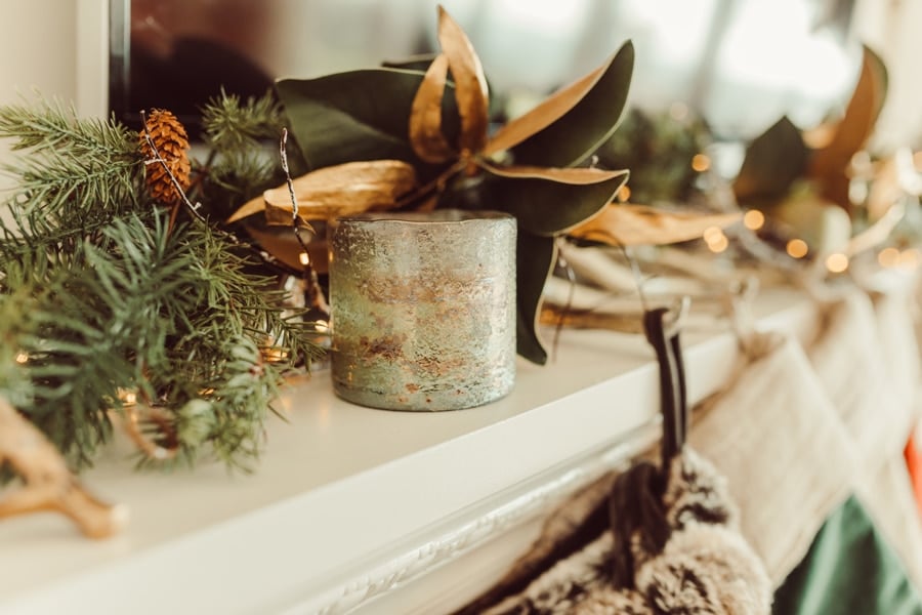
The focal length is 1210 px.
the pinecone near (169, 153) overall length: 4.4 cm
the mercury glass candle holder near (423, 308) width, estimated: 8.9 cm
